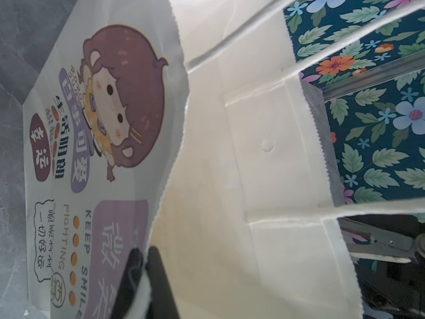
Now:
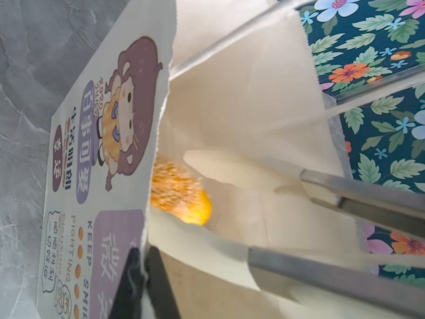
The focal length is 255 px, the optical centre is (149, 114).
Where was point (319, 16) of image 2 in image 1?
[308, 7]
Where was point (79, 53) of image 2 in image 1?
hidden
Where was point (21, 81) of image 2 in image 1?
[11, 63]
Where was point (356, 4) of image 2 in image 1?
out of view
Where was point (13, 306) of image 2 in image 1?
[4, 290]
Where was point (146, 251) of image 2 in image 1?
on the gripper
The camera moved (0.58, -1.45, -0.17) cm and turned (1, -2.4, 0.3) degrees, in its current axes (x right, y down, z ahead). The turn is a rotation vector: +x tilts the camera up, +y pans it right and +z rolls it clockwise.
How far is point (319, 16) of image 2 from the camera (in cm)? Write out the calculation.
In image 1: (308, 7)
Lens distortion: small, but non-square pixels can throw off triangulation
Depth by eye ≈ 53.2 cm
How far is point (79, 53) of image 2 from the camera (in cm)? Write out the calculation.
In image 1: hidden, so can't triangulate
Depth by eye ≈ 39.4 cm
